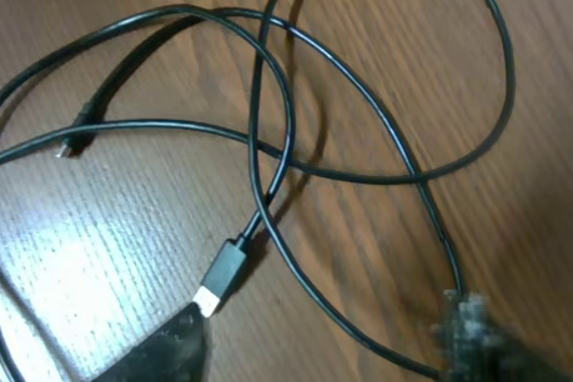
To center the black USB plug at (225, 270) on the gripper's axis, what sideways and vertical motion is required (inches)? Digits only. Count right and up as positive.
(-1.8, -1.9)
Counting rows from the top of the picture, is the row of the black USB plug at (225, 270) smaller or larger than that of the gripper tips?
smaller
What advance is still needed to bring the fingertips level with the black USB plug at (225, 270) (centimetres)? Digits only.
9.5
